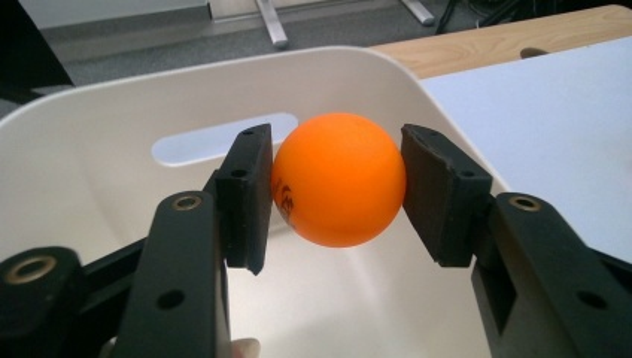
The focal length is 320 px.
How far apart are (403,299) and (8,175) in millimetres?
221

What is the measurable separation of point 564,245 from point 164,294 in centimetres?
7.6

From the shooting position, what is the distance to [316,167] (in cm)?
9.7

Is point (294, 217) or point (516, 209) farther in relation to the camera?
point (294, 217)

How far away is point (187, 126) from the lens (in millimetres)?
169

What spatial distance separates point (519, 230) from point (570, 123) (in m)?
0.378

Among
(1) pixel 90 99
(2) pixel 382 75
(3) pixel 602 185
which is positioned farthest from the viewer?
(3) pixel 602 185

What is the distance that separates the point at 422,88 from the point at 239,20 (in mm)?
1728

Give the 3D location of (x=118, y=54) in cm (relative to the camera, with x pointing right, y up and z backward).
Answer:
(-87.9, 55.6, -142.9)

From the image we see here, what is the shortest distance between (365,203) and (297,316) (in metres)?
0.158

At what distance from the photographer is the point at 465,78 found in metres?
0.386

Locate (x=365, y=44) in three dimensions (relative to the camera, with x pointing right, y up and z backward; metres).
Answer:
(0.246, 0.664, -1.583)

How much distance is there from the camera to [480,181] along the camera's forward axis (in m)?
0.080

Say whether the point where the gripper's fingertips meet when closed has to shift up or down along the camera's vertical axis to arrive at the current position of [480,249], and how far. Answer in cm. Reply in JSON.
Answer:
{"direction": "down", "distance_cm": 2.2}

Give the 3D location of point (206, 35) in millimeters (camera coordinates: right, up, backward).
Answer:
(-523, 690, -1540)

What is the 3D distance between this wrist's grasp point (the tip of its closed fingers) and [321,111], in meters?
0.089

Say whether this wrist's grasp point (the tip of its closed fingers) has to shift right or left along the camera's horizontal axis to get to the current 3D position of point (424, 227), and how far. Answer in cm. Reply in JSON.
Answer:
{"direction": "right", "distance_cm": 2.7}

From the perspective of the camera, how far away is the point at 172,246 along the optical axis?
2.49 inches

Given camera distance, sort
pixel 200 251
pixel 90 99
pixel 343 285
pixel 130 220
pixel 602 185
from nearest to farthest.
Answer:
pixel 200 251
pixel 90 99
pixel 130 220
pixel 343 285
pixel 602 185

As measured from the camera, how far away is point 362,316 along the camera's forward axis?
22.7 cm

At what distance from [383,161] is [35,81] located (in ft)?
4.406

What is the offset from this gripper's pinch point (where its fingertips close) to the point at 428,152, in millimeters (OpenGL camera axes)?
(28, 3, 14)

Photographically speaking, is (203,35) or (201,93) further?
(203,35)

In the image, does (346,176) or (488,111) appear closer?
(346,176)

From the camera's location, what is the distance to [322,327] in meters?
0.222

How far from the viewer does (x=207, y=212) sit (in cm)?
7.4

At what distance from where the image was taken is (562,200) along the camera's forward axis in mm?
294
